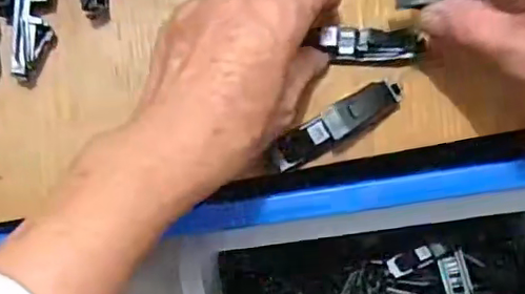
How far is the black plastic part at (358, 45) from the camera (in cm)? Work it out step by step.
Edges: (304, 43), (425, 47)
Physical size ≈ 6.5 cm
Size in the image = √((425 − 304)² + (47 − 43)²) = 121 px
Focal length ≈ 600 px
Distance from the camera = focal length × physical size / size in the image = 600 × 6.5 / 121 = 32.2 cm
